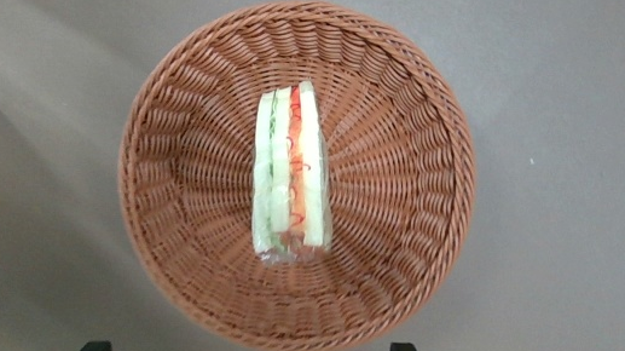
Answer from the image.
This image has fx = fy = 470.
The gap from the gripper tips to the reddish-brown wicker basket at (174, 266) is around 27 cm.
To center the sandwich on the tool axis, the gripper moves 1 cm to the right and 4 cm up.
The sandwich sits 34 cm from the camera.
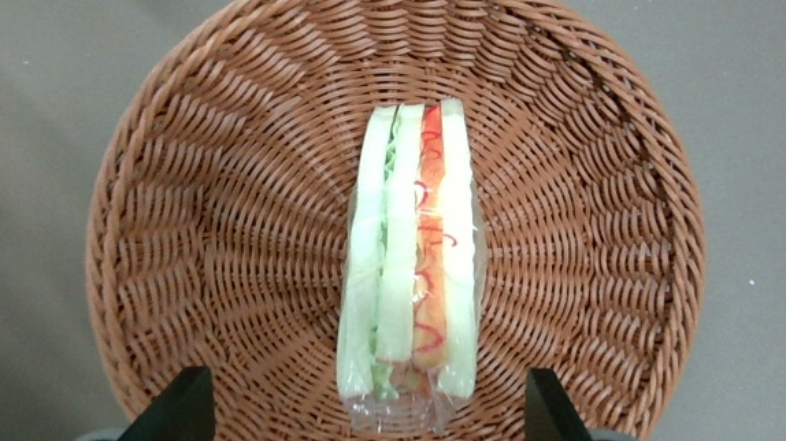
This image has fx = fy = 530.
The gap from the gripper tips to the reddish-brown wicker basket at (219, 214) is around 16 cm.
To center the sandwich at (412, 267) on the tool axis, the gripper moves 1 cm to the right and 2 cm up.
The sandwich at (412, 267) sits 20 cm from the camera.
